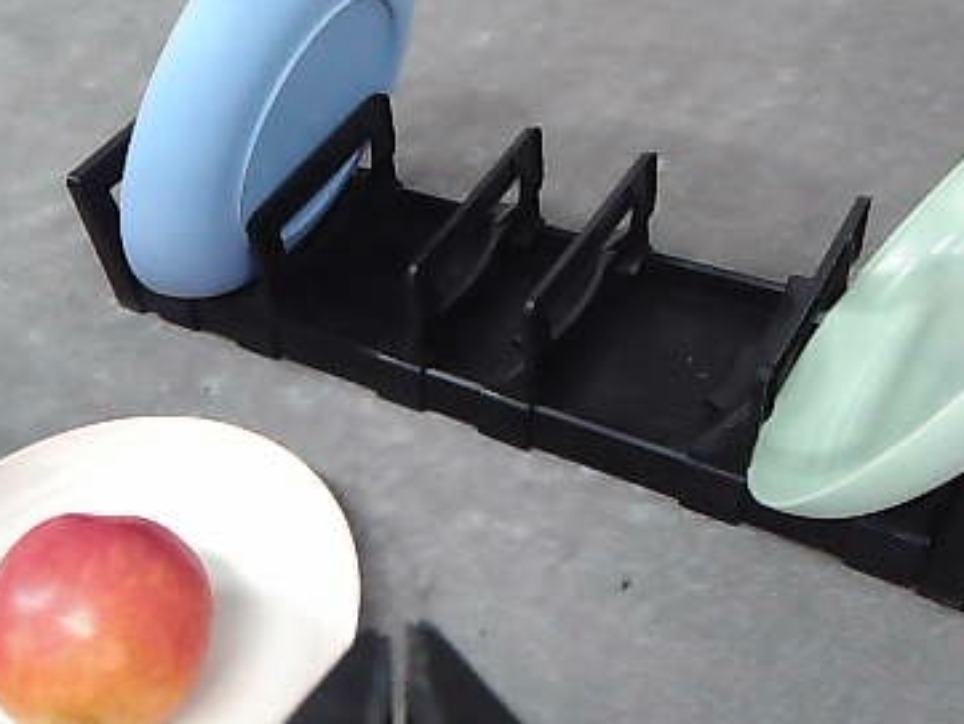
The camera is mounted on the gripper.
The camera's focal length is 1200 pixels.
(1) Can I get the width of the pomegranate at (97, 631)? [mm] Answer in JSON.
Solution: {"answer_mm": 80}
(2) which one closer to camera, the white plate at (238, 516) or the pomegranate at (97, 631)? Answer in JSON.
Solution: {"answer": "pomegranate"}
